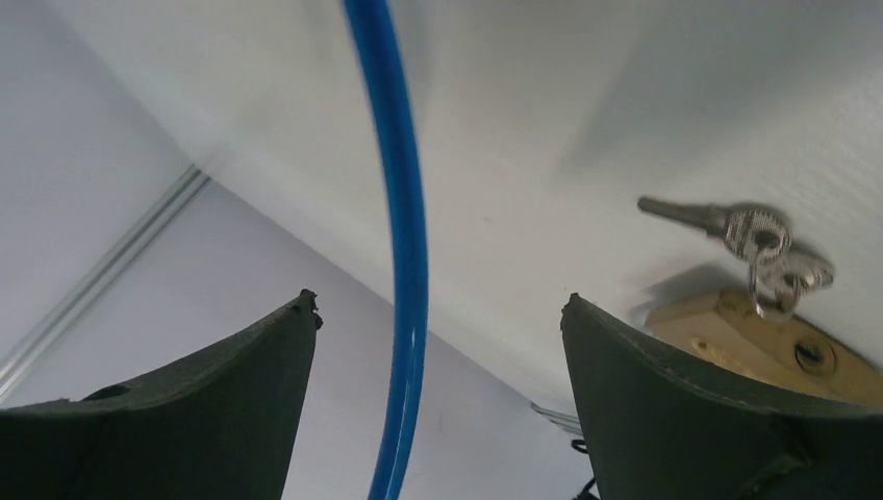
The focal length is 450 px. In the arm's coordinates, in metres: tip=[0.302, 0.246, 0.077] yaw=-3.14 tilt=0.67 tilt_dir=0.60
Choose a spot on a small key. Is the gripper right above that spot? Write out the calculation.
Small key: at (752, 231)
Going straight down, the gripper lands at: (538, 155)
Gap right in the picture ≈ 0.069 m
Gap up in the picture ≈ 0.024 m, ignoring height (the point only appears below the landing spot because of the viewpoint)
Picture right, in the arm's axes = (cos(yaw), sin(yaw)) = (cos(-3.14), sin(-3.14)) = (-1.000, -0.002)
Picture up, in the arm's axes = (-sin(yaw), cos(yaw)) = (0.002, -1.000)
Move = gap right × picture right + gap up × picture up = 0.069 × (-1.000, -0.002) + 0.024 × (0.002, -1.000) = (-0.069, -0.024) m
Target = tip + move = (0.302, 0.246) + (-0.069, -0.024) = (0.233, 0.222) m
Length of the move = √((-0.069)² + (-0.024)²) = 0.073 m
Lined up (within 0.02 m)? 0.073 ≥ 0.02, so no
